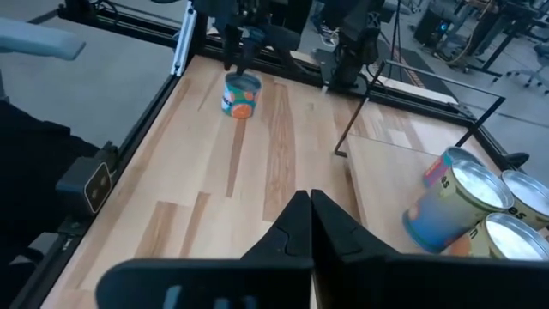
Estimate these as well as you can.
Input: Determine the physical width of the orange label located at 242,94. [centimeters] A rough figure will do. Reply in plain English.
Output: roughly 6 centimeters
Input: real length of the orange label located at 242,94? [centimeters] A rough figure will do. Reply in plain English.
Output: I'd put the orange label located at 242,94 at 8 centimeters.
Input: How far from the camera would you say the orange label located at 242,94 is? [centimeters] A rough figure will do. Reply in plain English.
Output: Approximately 47 centimeters.
